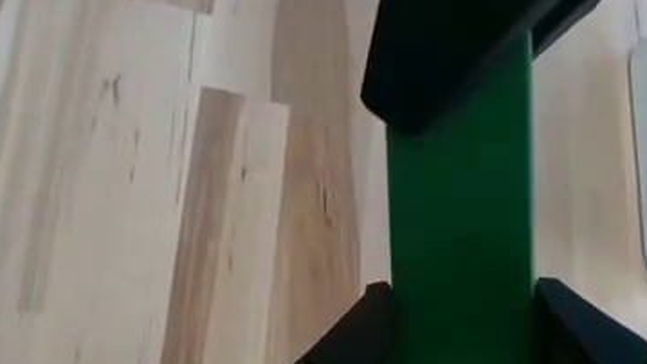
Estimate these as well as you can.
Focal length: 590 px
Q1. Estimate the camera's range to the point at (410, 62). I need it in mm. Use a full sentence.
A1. From the lens, the point at (410, 62) is about 92 mm away.

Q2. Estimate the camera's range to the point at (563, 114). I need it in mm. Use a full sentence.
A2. From the lens, the point at (563, 114) is about 364 mm away.

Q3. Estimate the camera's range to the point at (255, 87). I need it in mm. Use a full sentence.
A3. From the lens, the point at (255, 87) is about 309 mm away.

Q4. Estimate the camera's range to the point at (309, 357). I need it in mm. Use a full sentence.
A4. From the lens, the point at (309, 357) is about 77 mm away.

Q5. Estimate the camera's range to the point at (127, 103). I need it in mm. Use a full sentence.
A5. From the lens, the point at (127, 103) is about 288 mm away.

